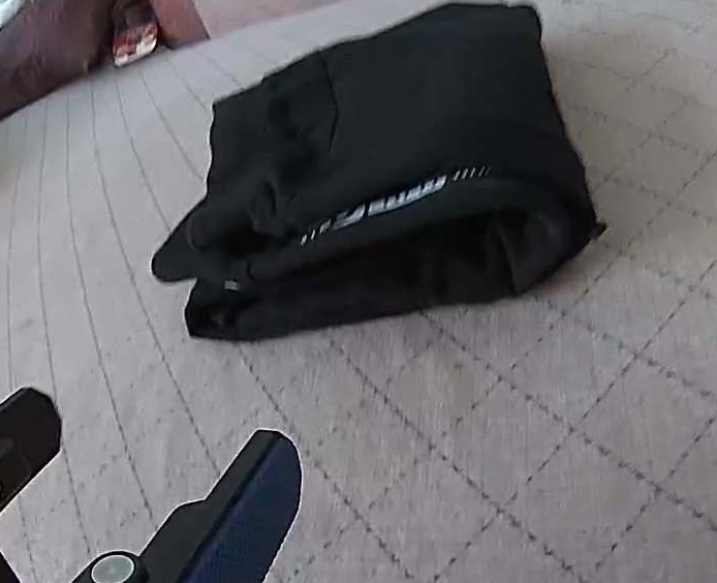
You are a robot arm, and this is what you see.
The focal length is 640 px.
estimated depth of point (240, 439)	24 cm.
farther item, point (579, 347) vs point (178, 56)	Point (178, 56).
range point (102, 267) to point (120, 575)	35 cm.
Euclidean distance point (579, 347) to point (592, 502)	6 cm.
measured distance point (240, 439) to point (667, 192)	20 cm.
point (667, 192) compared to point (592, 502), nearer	Point (592, 502).
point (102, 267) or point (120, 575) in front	Point (120, 575).
